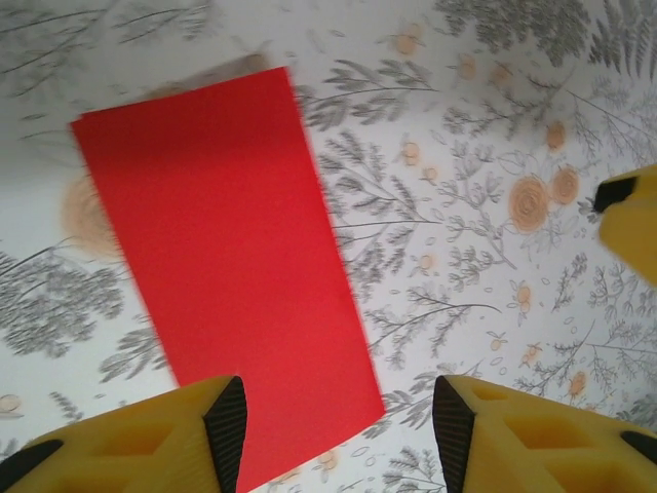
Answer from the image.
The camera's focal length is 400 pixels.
Query: camera to the spot at pixel x=53, y=42 distance pls
Give it in centimeters. A rough figure will do.
Result: 16 cm
Query: How much distance separates the camera from the spot at pixel x=286, y=72 (centimeters)? A rough figure will do.
Result: 20 cm
Query: Of the two, the spot at pixel x=103, y=115 and the spot at pixel x=543, y=285, which one is farther back?
Result: the spot at pixel x=543, y=285
Query: What distance is there between the spot at pixel x=53, y=42 and the spot at pixel x=286, y=72 (centimeters)? A rough figure will do.
Result: 10 cm
Query: How far is the spot at pixel x=10, y=265 from the spot at pixel x=583, y=50 (centimeters)? A rough figure will do.
Result: 38 cm
Query: Can you tell how far the spot at pixel x=583, y=50 is from the camera (centimeters)? A rough figure will do.
Result: 29 cm
Query: The spot at pixel x=611, y=226 closer than 9.9 cm to the lens? Return a boolean.
Result: false
Query: Need depth of the spot at pixel x=10, y=265 from the camera. Give it in centimeters. A rough figure will do.
Result: 16 cm
